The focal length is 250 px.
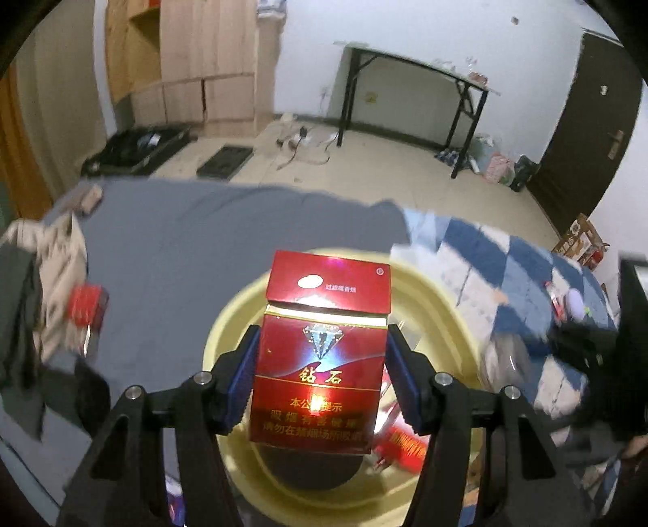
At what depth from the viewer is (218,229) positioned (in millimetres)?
292

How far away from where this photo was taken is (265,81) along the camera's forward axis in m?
1.245

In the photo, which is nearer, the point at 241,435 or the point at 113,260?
the point at 241,435

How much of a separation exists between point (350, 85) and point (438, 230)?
122.8 cm

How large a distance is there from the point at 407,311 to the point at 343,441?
0.580ft

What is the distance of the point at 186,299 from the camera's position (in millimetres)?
232

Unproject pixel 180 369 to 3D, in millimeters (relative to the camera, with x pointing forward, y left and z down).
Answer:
(190, 130, 94)

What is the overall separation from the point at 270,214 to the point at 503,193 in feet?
6.254

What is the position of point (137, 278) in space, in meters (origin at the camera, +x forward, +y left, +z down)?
(0.234, 0.215, 0.013)

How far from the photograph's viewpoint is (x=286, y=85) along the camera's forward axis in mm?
1434

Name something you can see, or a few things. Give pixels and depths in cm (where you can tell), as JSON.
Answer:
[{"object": "grey bed sheet", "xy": [194, 243], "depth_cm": 27.5}, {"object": "red cigarette pack", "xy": [319, 357], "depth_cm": 10.1}, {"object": "black folding table", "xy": [421, 68]}]

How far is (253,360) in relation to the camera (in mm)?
98

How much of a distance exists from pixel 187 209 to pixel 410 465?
1.245 feet

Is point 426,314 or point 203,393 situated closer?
point 203,393

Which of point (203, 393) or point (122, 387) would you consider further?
point (122, 387)

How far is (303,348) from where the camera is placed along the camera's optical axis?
4.03 inches

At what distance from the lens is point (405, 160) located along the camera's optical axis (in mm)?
1435

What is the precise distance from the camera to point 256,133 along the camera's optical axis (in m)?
1.391
